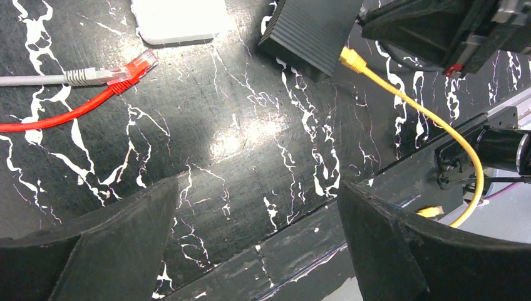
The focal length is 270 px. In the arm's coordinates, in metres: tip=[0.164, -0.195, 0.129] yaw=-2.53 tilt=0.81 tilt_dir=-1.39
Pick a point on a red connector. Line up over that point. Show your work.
Red connector: pixel (134, 69)
Spot straight below the gripper: (206, 152)
Error right in the picture ≈ -0.059 m
Error up in the picture ≈ 0.072 m
Picture right, in the arm's axes = (cos(yaw), sin(yaw)) = (cos(-2.53), sin(-2.53)) = (-0.819, -0.574)
Picture up, in the arm's axes = (-sin(yaw), cos(yaw)) = (0.574, -0.819)
Move = error right × picture right + error up × picture up = -0.059 × (-0.819, -0.574) + 0.072 × (0.574, -0.819) = (0.090, -0.025) m
Goal = tip + move = (0.164, -0.195) + (0.090, -0.025) = (0.254, -0.220) m
Length of the move = √(0.090² + (-0.025)²) = 0.093 m
Already lined up (within 0.02 m)? 0.093 ≥ 0.02, so no
